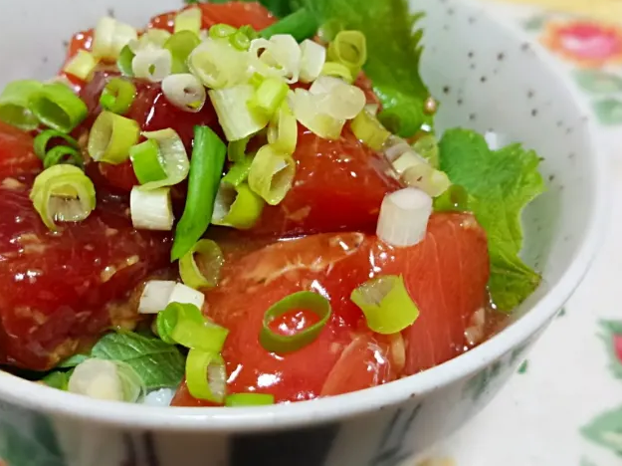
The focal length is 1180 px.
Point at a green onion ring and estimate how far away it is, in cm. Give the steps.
Location: (301, 336)
Edge pixels: (263, 347), (324, 298)
Span in the image = √((324 − 263)² + (347 − 298)²) = 78 px
Real span ≈ 1.3 cm
Depth = focal length × real span / span in the image = 1180 × 1.3 / 78 = 19.7 cm
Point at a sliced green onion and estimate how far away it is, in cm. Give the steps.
Location: (200, 189)
Edge pixels: (182, 256), (213, 131)
Span in the image = √((213 − 182)² + (256 − 131)²) = 129 px
Real span ≈ 2.2 cm
Depth = focal length × real span / span in the image = 1180 × 2.2 / 129 = 20.1 cm
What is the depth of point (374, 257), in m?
0.196
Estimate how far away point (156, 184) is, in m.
0.198
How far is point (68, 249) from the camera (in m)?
0.195
